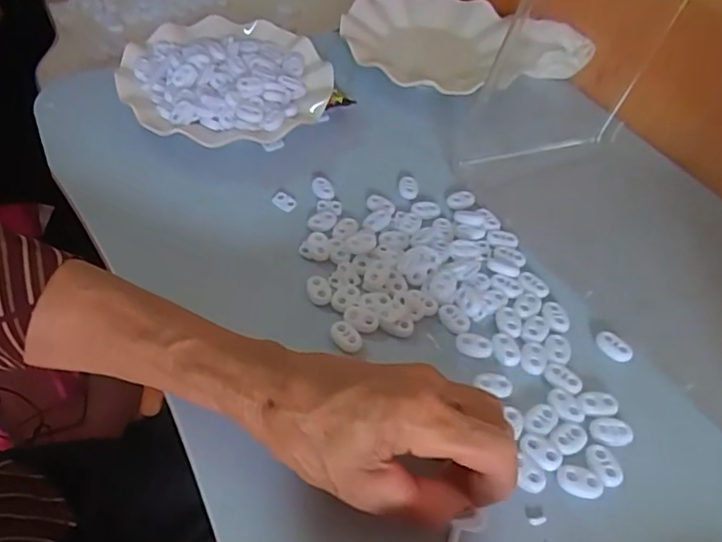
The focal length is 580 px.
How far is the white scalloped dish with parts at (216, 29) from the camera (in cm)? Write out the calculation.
Opposite edges: (115, 81), (334, 81)
True size ≈ 18.9 cm
Size in pixels = 334 − 115 = 219 px
Distance = focal length × true size / size in pixels = 580 × 18.9 / 219 = 50.1 cm
